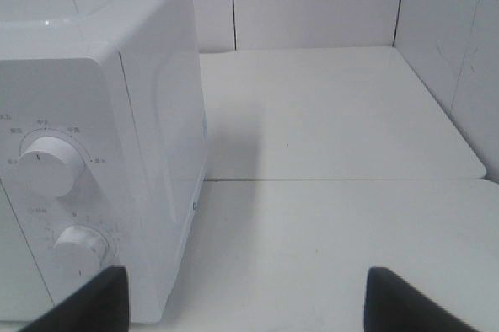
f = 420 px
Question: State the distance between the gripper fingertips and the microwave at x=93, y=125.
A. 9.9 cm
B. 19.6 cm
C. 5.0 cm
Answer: B

